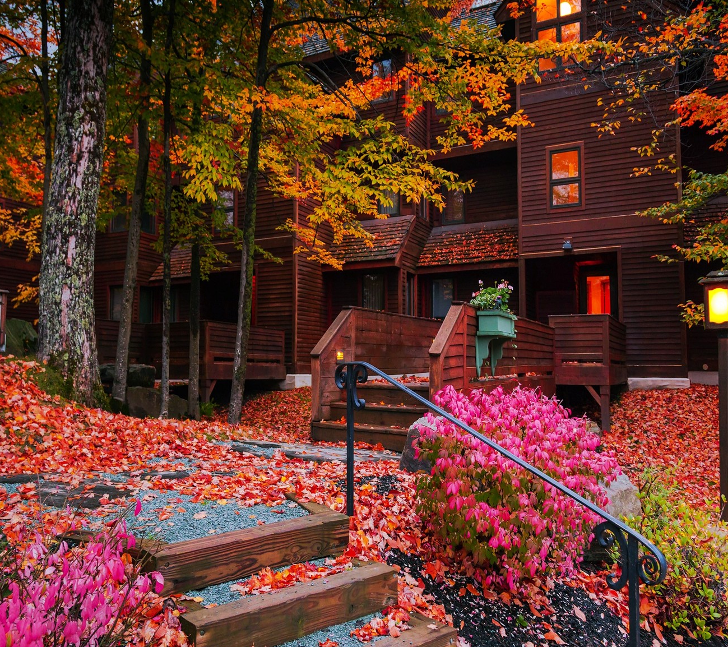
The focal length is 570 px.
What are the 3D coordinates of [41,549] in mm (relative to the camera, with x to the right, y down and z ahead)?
(-1267, 887, 2153)

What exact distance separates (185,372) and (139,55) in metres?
8.40

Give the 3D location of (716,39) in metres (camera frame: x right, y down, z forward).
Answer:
(7.59, -6.12, 13.02)

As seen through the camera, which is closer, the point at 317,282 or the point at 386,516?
the point at 386,516

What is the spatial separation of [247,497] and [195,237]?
10.9 meters

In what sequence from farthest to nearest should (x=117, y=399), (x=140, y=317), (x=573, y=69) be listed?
1. (x=140, y=317)
2. (x=573, y=69)
3. (x=117, y=399)

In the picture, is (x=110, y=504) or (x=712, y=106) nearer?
(x=110, y=504)

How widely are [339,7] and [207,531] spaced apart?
34.9 ft

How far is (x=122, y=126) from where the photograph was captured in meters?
12.1

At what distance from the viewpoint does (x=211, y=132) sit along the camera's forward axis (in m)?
10.7

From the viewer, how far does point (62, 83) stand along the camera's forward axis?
7.51m

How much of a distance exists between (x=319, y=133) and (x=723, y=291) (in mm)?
8114

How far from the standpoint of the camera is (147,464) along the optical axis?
549 cm

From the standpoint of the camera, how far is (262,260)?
62.5 ft

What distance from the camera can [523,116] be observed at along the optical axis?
52.7 ft

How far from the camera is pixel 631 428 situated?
13409mm

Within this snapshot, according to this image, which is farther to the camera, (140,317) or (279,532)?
(140,317)

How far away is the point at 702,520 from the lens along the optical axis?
5676 mm

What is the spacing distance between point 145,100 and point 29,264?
15156 millimetres

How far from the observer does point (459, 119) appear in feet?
38.4

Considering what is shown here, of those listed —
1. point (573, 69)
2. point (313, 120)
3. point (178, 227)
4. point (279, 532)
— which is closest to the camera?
point (279, 532)

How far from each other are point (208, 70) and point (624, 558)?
10261mm

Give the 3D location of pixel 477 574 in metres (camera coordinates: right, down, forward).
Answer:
(0.81, 1.80, 4.08)
